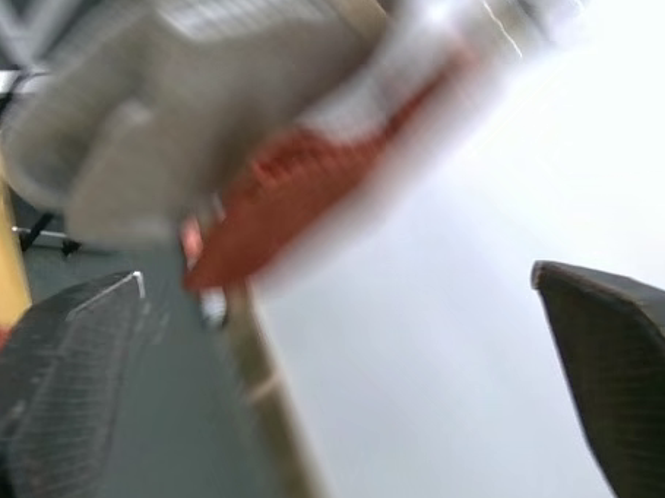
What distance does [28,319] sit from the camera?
7.5 centimetres

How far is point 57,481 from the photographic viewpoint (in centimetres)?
6.7

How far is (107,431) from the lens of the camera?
3.43 inches

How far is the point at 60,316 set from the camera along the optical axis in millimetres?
74

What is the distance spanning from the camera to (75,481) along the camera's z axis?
7.2cm

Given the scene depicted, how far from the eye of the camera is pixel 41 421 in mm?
63

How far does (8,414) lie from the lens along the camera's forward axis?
0.193 feet
